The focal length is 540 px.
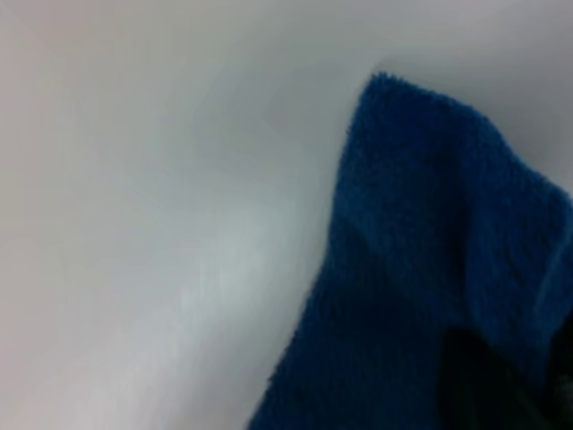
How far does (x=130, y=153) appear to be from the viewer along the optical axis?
0.438ft

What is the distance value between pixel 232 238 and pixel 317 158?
1.16 inches

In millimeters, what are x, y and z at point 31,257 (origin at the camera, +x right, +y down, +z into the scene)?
(-61, 9, 134)

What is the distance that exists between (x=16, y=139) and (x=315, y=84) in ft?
0.24

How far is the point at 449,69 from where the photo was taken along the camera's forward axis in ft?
0.45

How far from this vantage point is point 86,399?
13.7cm

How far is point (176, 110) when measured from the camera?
5.24 inches

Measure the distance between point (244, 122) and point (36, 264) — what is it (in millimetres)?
62

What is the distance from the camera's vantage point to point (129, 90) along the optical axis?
132 millimetres

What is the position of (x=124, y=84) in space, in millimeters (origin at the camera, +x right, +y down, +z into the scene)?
(-38, -32, 132)

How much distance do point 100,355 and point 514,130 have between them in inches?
4.65

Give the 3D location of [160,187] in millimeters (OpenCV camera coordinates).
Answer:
(-30, -8, 135)

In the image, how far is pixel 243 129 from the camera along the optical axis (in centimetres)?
13.4

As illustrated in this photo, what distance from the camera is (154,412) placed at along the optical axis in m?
0.14

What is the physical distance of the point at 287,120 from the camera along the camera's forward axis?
0.14 m

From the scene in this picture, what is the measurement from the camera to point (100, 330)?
13.6 centimetres

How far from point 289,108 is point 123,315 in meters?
0.07

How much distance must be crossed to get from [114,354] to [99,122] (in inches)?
2.26
